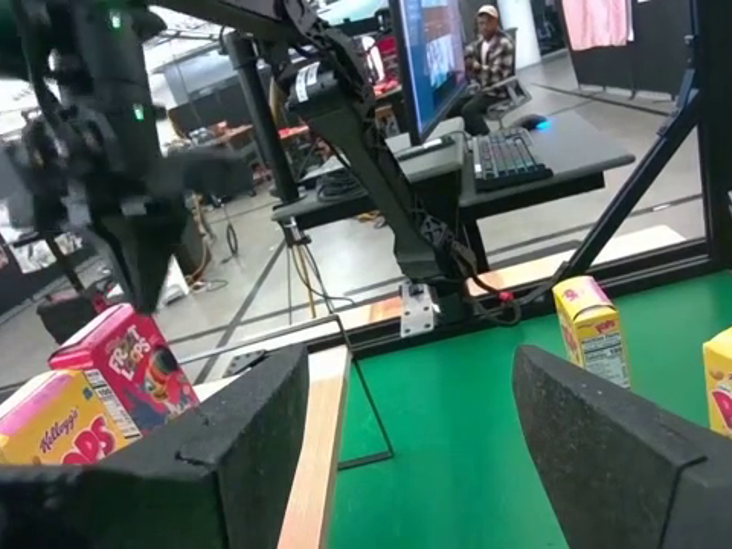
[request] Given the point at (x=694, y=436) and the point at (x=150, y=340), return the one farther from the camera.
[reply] the point at (x=150, y=340)
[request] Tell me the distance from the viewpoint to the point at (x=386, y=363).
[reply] 69.7 cm
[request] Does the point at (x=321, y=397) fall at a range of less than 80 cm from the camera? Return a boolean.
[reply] true
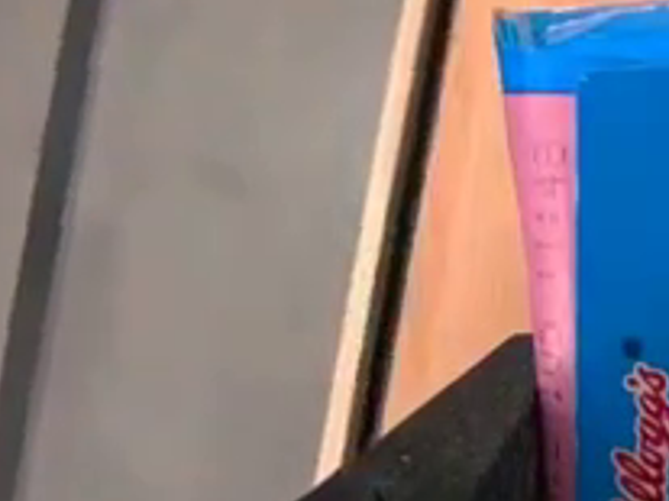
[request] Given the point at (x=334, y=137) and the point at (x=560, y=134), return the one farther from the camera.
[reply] the point at (x=334, y=137)
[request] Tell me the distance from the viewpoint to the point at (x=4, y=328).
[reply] 179.8 cm
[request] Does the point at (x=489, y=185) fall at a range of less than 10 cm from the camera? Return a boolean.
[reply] false
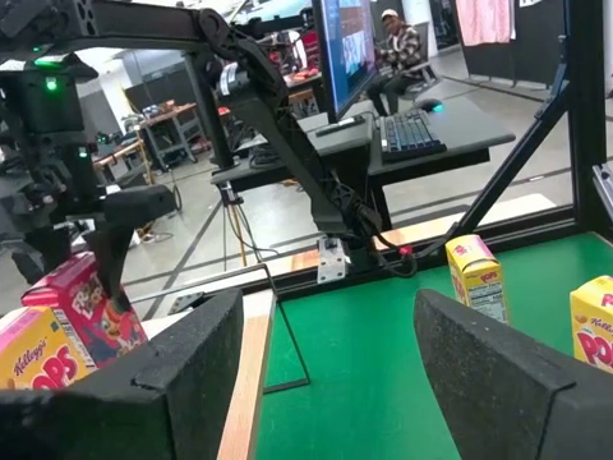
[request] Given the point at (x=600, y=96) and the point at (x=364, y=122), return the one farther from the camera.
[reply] the point at (x=364, y=122)
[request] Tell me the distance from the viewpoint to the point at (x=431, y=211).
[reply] 275.9 cm
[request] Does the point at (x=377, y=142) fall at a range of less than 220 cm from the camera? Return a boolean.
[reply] true
